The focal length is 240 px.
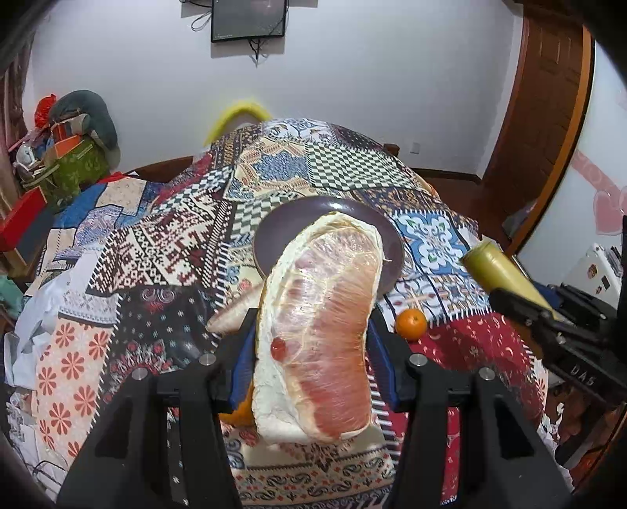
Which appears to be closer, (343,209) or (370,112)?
(343,209)

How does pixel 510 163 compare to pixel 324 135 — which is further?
pixel 510 163

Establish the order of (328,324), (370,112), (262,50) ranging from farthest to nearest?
(370,112) → (262,50) → (328,324)

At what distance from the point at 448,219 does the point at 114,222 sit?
3.077ft

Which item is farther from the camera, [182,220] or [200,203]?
[200,203]

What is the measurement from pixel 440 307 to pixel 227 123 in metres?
1.433

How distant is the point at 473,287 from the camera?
0.306m

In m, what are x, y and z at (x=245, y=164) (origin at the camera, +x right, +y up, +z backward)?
(-0.139, 0.181, -0.457)

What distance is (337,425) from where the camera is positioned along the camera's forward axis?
0.080 m

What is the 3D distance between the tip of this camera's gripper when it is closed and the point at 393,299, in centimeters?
16.2

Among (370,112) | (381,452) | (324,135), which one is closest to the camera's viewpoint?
(381,452)

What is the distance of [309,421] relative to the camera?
0.262 ft

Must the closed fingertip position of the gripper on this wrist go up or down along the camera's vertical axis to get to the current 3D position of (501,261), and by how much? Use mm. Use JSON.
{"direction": "up", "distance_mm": 28}

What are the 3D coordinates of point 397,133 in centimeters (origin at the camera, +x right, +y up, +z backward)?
(59.9, 86.0, -151.4)

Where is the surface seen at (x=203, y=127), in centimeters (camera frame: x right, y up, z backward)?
(-66.4, 76.0, -120.2)

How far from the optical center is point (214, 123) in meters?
1.210

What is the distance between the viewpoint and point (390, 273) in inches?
10.92

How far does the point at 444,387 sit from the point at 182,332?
22.3 cm

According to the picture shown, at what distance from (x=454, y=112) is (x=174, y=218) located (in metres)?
1.995

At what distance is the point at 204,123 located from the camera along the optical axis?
118.7 cm

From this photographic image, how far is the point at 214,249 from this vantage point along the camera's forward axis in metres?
0.290

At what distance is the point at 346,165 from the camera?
55.2cm

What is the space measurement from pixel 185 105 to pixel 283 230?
1.320 meters

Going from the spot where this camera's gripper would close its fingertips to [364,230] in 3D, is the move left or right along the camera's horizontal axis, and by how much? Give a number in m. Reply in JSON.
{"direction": "right", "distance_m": 0.026}

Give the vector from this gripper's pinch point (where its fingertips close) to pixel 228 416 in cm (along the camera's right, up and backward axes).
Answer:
(-6.1, -8.2, -0.5)

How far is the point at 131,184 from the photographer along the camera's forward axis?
2.306 ft

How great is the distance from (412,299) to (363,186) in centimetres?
29.6
